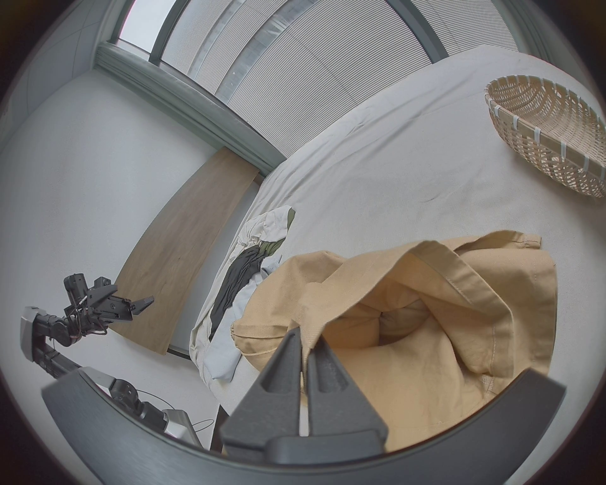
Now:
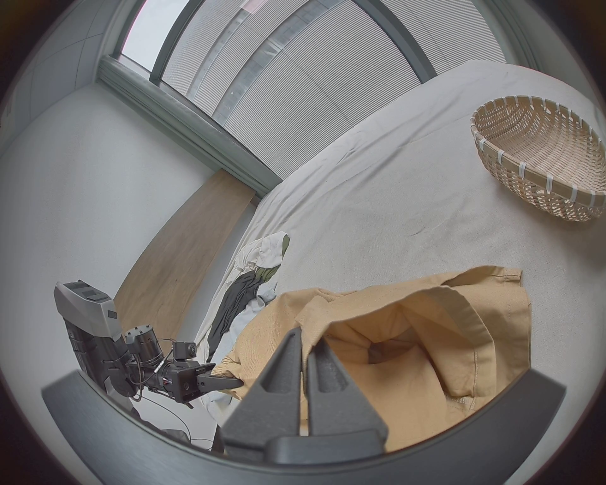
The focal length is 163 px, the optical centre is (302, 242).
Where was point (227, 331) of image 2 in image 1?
[230, 306]
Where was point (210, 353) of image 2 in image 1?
[212, 330]
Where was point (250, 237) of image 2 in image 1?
[253, 213]
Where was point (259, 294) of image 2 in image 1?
[264, 266]
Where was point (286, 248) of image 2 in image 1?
[291, 221]
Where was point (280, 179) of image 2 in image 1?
[284, 157]
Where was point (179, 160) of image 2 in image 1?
[180, 139]
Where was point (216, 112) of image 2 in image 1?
[218, 92]
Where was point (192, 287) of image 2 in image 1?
[195, 265]
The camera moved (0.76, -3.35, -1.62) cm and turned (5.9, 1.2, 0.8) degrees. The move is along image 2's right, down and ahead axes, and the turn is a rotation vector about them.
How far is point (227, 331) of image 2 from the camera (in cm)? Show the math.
Same point in image 1: (230, 306)
Lens distortion: too large to triangulate
Estimated depth ≈ 45.8 cm
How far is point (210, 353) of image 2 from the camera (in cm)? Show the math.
Same point in image 1: (212, 330)
Lens distortion: too large to triangulate
Estimated depth ≈ 43.2 cm
